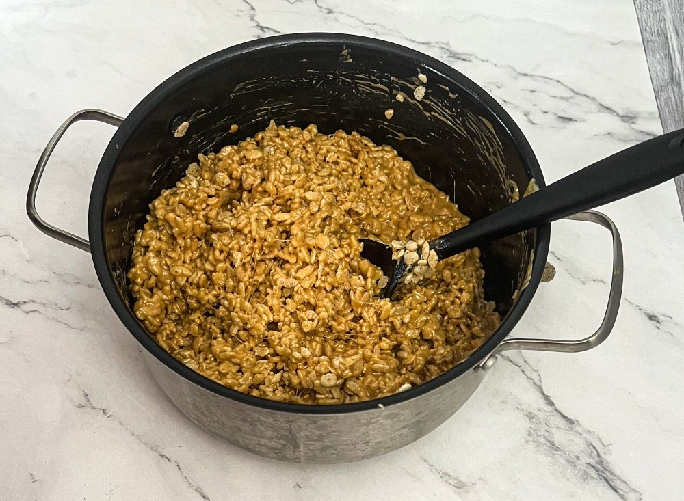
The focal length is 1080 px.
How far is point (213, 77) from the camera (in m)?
0.636
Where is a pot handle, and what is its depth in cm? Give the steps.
Position in the image: (607, 317)
Opposite edges: (486, 369), (622, 243)
Size in pixels = √((622 - 486)² + (369 - 243)²) = 185 px
Physical size ≈ 9.6 cm
Distance = focal length × physical size / size in pixels = 1080 × 9.6 / 185 = 56.0 cm
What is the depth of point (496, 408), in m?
0.650
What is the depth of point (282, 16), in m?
0.814
